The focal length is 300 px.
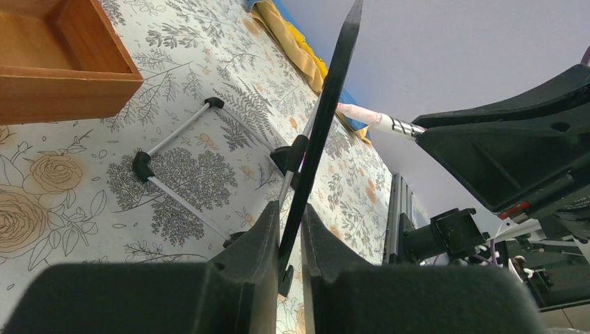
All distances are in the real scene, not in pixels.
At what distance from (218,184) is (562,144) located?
26.9 cm

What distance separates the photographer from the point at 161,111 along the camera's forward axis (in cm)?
28.5

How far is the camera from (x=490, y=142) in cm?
18.7

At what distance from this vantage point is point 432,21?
0.728m

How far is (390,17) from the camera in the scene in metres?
0.750

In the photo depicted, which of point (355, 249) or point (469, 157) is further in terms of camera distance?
point (355, 249)

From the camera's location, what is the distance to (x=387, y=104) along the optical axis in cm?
83.4

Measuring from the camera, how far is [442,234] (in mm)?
565

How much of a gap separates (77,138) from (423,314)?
0.251m

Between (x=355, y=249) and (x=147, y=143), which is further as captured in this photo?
(x=355, y=249)

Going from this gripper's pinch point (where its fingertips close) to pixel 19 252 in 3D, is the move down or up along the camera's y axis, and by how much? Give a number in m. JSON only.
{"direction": "down", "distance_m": 0.025}

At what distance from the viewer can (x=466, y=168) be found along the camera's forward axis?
197mm

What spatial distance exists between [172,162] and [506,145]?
0.256 m

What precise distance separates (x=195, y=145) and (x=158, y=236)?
106 millimetres

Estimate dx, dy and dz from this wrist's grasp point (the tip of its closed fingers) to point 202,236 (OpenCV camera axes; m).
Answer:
(-0.077, 0.038, 0.105)

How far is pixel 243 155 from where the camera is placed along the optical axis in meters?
0.353

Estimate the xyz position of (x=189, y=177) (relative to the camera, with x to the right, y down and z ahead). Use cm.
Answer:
(-9.8, 0.6, 27.5)

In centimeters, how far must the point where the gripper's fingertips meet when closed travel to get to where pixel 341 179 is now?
40.5

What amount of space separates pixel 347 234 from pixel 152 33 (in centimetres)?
36.9

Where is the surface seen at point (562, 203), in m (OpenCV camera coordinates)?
(0.173, 0.022, 0.193)

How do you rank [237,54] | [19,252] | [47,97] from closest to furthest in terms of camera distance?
1. [19,252]
2. [47,97]
3. [237,54]

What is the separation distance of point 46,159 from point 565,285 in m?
3.144

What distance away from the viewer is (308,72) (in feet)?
2.059

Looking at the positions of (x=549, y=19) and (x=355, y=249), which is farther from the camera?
(x=549, y=19)

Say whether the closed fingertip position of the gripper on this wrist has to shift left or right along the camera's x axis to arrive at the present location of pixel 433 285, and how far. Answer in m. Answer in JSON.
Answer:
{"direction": "right", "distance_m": 0.017}

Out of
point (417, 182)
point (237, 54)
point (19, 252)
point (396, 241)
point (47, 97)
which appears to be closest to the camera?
point (19, 252)

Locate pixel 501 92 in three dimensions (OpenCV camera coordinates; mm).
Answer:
(516, -196, 742)
